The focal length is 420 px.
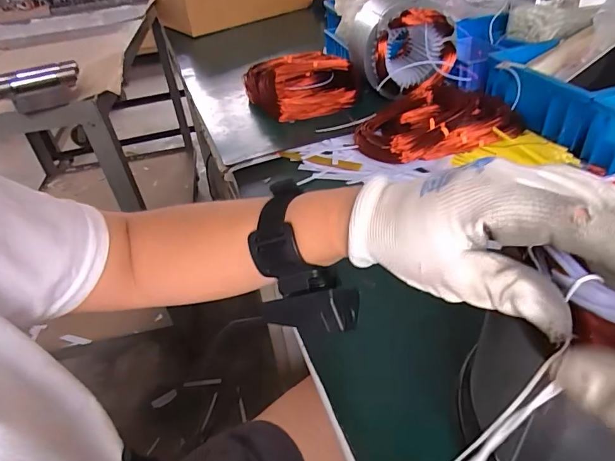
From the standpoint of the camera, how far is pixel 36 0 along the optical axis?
1.70m

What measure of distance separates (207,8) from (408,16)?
876mm

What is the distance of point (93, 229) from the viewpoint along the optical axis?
0.29 metres

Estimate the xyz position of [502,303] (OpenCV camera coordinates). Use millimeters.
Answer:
(89, 33, 194)

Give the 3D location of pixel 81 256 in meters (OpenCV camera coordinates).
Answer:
(-0.153, 0.018, 0.281)

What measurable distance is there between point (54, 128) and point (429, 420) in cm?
76.4

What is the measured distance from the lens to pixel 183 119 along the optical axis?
2046 millimetres

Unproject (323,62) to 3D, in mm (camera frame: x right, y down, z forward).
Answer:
(29, -300, 746)

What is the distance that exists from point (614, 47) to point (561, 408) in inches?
23.25

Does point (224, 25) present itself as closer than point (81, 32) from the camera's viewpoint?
Yes

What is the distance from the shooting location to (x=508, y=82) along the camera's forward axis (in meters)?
0.65

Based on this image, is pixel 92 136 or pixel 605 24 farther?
pixel 92 136

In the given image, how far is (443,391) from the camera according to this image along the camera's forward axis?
1.307 ft

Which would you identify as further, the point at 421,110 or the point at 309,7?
the point at 309,7

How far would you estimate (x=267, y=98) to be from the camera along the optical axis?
0.74 m

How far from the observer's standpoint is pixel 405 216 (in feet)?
0.71

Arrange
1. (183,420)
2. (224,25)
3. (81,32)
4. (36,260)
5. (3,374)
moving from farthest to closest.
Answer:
1. (81,32)
2. (224,25)
3. (183,420)
4. (36,260)
5. (3,374)

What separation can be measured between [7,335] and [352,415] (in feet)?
1.03

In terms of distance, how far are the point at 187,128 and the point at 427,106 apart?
1.65 metres

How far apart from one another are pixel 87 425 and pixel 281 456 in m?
0.33

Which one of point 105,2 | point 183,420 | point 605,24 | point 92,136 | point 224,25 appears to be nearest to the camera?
point 605,24

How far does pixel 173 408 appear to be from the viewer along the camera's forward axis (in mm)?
1163

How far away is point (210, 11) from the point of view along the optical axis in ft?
4.24
